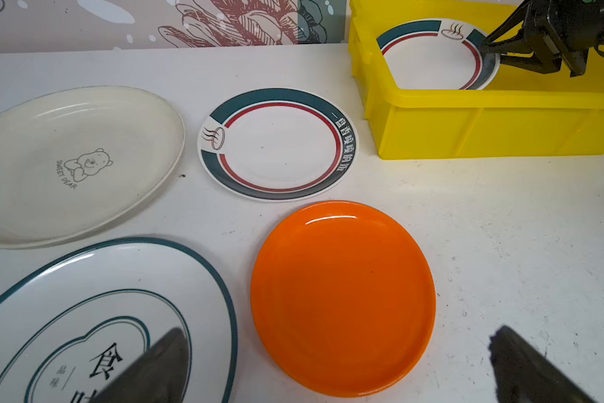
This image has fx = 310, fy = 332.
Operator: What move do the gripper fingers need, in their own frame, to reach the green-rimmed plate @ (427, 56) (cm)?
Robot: The move that takes the tool tip to the green-rimmed plate @ (427, 56), in its own frame, is 13.5 cm to the right, 2.2 cm up and 39.9 cm forward.
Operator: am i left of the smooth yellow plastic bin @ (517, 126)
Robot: Yes.
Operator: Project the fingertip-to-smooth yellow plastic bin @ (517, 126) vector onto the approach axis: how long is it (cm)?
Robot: The forward distance from the fingertips along the gripper's pointing direction to the smooth yellow plastic bin @ (517, 126) is 27.2 cm.
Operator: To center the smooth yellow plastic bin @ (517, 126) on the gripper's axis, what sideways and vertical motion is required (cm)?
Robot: Aligning the claw with the smooth yellow plastic bin @ (517, 126) in the gripper's own frame takes 21.2 cm to the right and 3.3 cm down.
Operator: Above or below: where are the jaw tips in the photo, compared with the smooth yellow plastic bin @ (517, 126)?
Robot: The jaw tips appear below the smooth yellow plastic bin @ (517, 126) in the photo.
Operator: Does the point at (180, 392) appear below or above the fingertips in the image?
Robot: The point at (180, 392) appears below the fingertips in the image.
